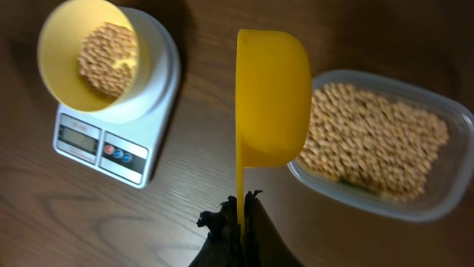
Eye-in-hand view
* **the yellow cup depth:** 0.27 meters
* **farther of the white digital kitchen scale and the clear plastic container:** the white digital kitchen scale
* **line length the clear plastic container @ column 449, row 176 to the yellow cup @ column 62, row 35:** 0.42 meters
